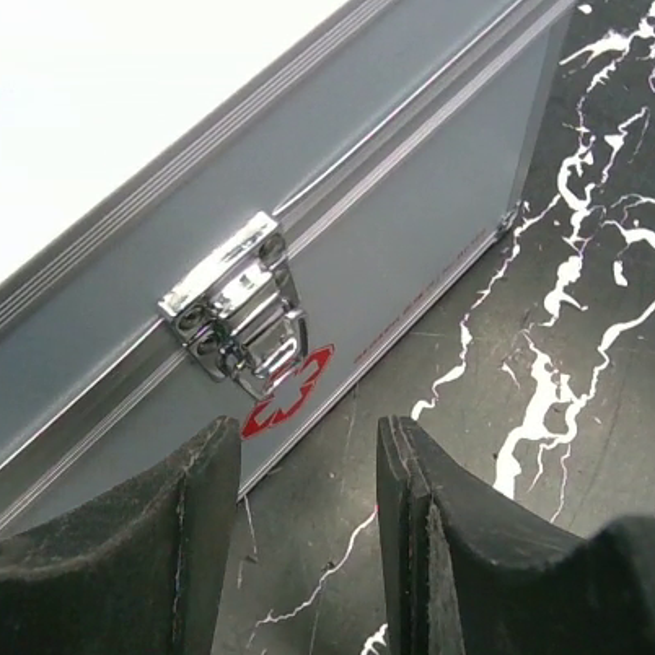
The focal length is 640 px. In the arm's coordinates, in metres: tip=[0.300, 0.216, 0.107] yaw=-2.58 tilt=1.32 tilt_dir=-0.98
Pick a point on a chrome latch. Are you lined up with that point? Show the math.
Chrome latch: at (233, 312)
Going straight down, the gripper lands at: (342, 506)
Gap right in the image ≈ -0.010 m
Gap up in the image ≈ 0.012 m
Image right, in the arm's axes = (cos(yaw), sin(yaw)) = (cos(-2.58), sin(-2.58)) = (-0.846, -0.533)
Image up, in the arm's axes = (-sin(yaw), cos(yaw)) = (0.533, -0.846)
Move = gap right × image right + gap up × image up = -0.010 × (-0.846, -0.533) + 0.012 × (0.533, -0.846) = (0.015, -0.005) m
New position = tip + move = (0.300, 0.216) + (0.015, -0.005) = (0.315, 0.211) m
Length of the move = √(0.015² + (-0.005)²) = 0.016 m
Lined up (within 0.02 m)? 0.016 < 0.02, so yes
